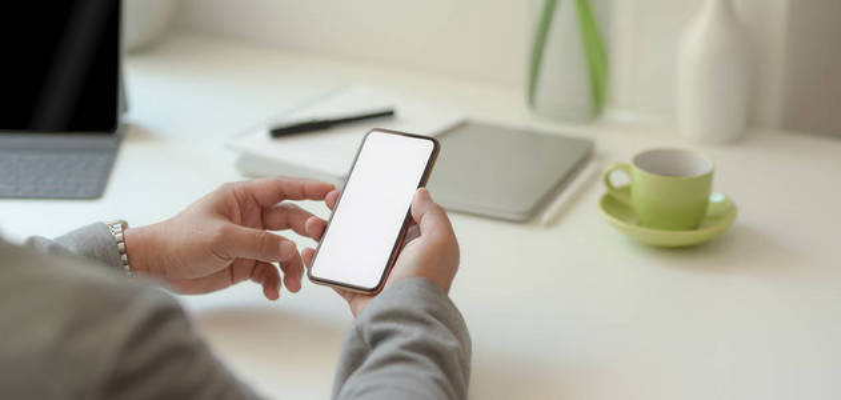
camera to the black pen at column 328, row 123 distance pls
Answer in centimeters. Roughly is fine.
178cm.
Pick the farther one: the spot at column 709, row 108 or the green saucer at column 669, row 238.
The spot at column 709, row 108.
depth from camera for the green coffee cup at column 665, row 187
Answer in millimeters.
1520mm.
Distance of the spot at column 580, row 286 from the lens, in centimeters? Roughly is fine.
148cm.
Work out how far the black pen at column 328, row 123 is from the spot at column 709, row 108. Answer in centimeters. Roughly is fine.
44cm.
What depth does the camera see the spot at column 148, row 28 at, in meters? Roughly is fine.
2.13m.
